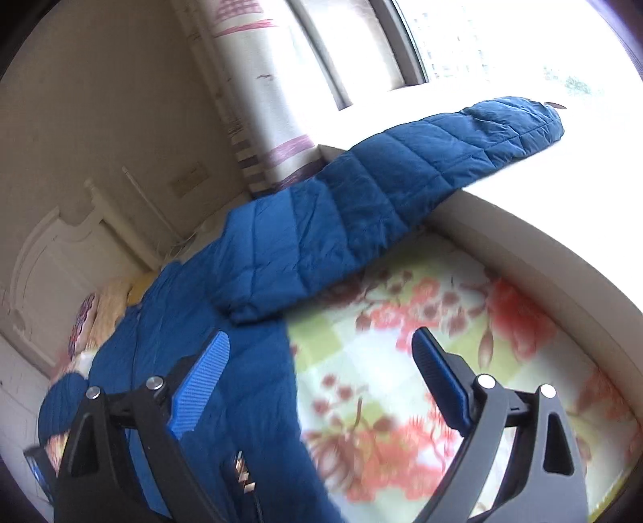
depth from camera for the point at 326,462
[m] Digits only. 0.141
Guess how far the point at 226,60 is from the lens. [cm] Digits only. 26.5
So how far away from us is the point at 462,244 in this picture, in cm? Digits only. 21.2
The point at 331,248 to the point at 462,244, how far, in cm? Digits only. 12.8
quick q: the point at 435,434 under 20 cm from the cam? yes
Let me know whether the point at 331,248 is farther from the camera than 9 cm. yes
